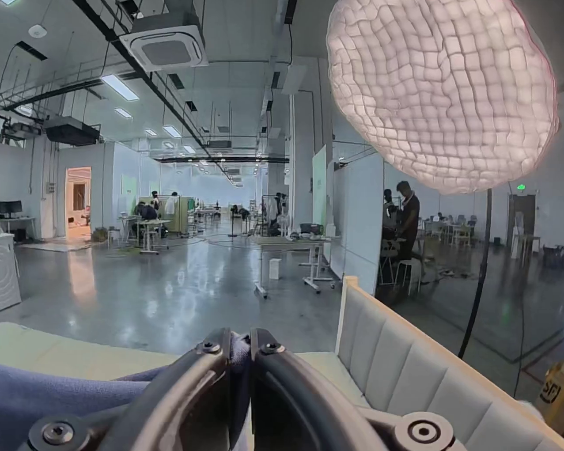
Q1. is pixel (335, 192) behind pixel (88, 307) depth-wise
A1. Yep.

Q2. What depth would a depth sensor at the camera report for pixel (218, 319), in cm?
A2. 245

Q3. what is distance between pixel (88, 307) and pixel (261, 281)
In cm, please.
A3. 239

Q4. What distance separates pixel (99, 104) from the camera, in cm?
A4. 561

Q5. Estimate how far from the lens pixel (358, 312) is. In cm, please.
A5. 95

Q6. How far is it from pixel (358, 312) over to pixel (218, 319), in cm?
A6. 189

Q7. Pixel (102, 129) and pixel (99, 104): distance, in cm?
A7. 83

Q8. Tell which is farther away: pixel (102, 129) or pixel (261, 281).
A8. pixel (102, 129)

